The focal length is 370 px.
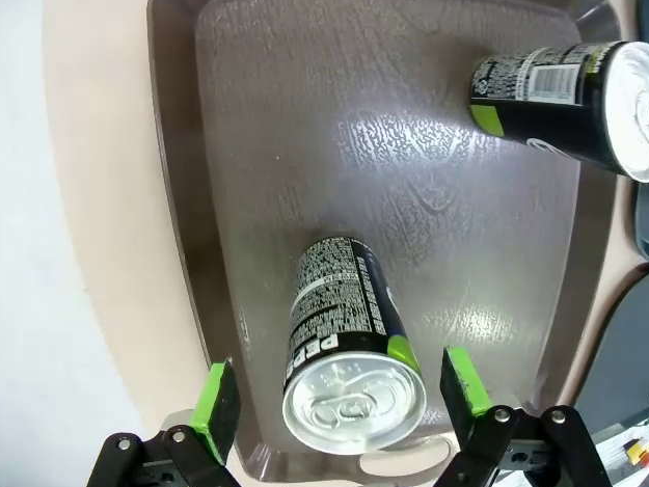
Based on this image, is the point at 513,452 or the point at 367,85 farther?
the point at 367,85

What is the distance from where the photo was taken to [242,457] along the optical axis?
0.889ft

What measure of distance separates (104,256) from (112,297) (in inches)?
1.24

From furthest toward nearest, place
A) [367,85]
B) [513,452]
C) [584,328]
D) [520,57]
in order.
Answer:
[584,328] → [367,85] → [520,57] → [513,452]

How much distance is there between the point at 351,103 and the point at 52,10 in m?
0.201

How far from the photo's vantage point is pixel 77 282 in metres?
0.228

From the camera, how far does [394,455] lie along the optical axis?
0.307 m

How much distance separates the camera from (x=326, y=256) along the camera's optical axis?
19.3cm

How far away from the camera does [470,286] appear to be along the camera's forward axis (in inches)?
9.72

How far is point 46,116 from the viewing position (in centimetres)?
18.2

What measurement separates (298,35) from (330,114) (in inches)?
1.88

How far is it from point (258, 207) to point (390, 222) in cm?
8.0

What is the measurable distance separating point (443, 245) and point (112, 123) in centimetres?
21.9

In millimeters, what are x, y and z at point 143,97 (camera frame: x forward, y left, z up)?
(187, 103, 85)

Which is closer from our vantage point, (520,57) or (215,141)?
(520,57)

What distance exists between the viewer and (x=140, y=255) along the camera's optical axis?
224 mm

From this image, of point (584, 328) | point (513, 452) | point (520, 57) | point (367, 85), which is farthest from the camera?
point (584, 328)

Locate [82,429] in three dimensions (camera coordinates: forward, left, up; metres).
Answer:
(0.288, 0.245, -0.182)

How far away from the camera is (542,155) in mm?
214

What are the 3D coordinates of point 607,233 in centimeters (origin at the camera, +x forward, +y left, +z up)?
(21.5, -20.2, 1.0)

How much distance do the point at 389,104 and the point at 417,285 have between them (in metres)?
0.117

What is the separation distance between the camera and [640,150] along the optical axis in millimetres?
95
